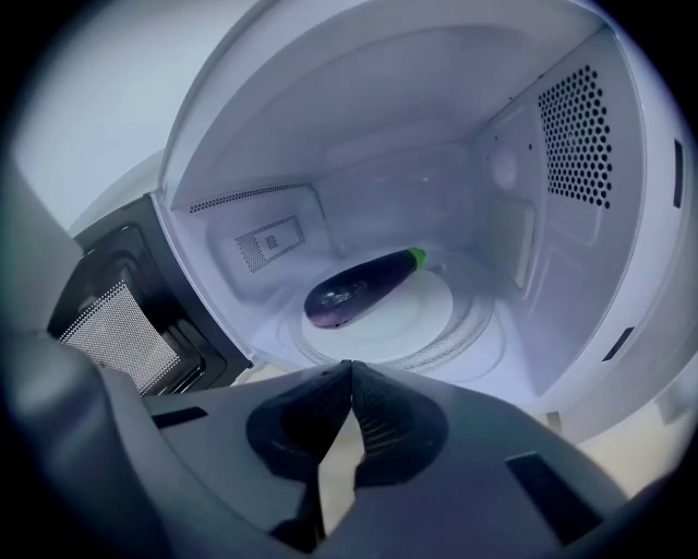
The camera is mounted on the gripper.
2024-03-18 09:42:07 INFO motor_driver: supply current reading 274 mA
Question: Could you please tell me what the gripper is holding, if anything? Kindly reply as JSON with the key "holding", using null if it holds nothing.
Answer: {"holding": null}

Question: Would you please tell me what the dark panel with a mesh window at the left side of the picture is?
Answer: It is the open door of a microwave.

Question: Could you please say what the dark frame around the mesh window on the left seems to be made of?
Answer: It seems to be made of glossy black plastic or glass.

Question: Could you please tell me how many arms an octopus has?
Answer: Eight arms

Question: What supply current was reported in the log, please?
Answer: The log reported a supply current of 274 mA.

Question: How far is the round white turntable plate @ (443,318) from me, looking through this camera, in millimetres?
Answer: 160 mm

